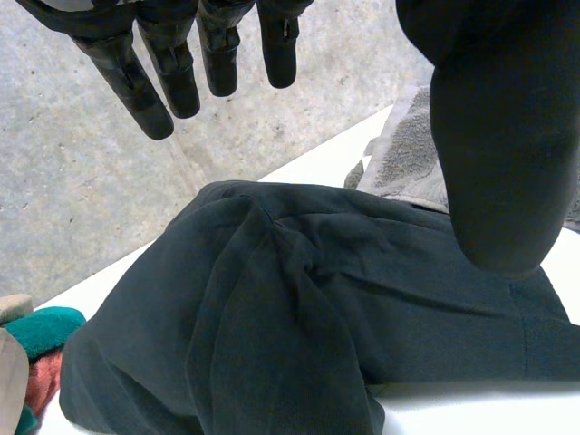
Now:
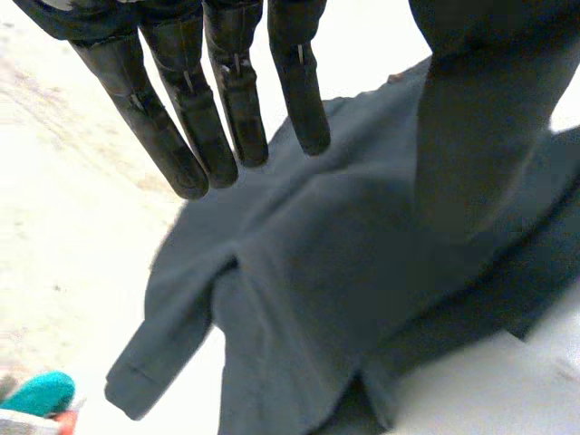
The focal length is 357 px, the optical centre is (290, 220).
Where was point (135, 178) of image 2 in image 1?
[184, 144]
